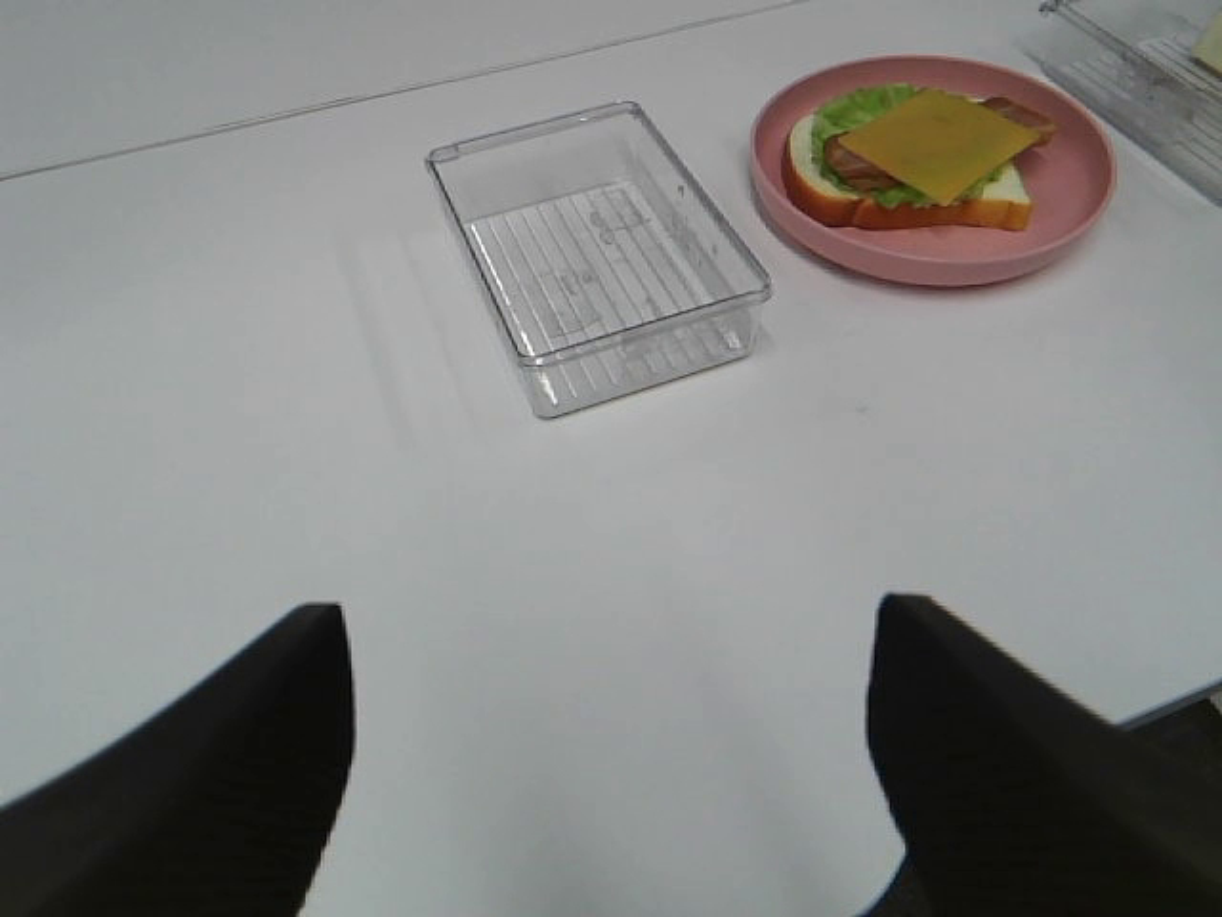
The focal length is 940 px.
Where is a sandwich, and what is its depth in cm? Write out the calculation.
Position in the image: (898, 153)
Opposite edges: (785, 155), (1013, 158)
Size in pixels = √((1013 - 785)² + (158 - 155)²) = 228 px
Real size ≈ 12.9 cm
Distance from the camera = focal length · real size / size in pixels = 940 · 12.9 / 228 = 53.2 cm
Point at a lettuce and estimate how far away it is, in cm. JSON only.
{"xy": [860, 106], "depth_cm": 59.5}
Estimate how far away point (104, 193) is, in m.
0.62
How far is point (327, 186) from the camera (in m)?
0.61
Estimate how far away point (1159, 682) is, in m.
0.37
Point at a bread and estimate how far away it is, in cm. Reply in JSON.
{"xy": [1003, 205], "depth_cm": 54.0}
